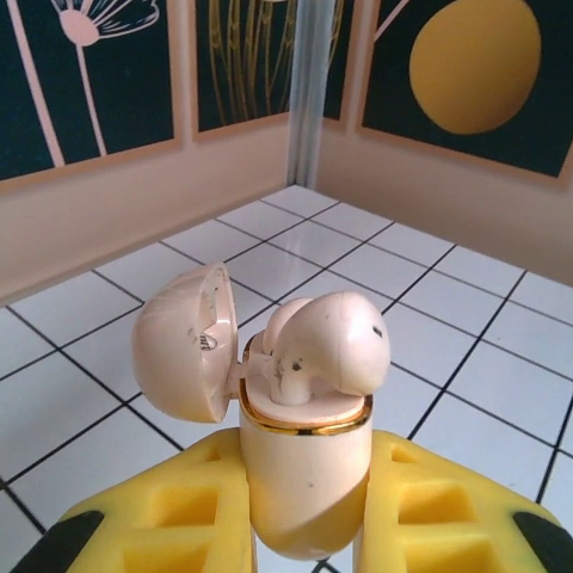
Q1. Which side of the lid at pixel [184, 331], right or left from the camera's view, can a gripper come in from sideways with no risk of bumping the earbud at pixel [331, 340]?
(A) left
(B) right
A1. (A)

Q2. Which side of the frame, left or right, holds the lid?
(A) left
(B) right
A2. (A)

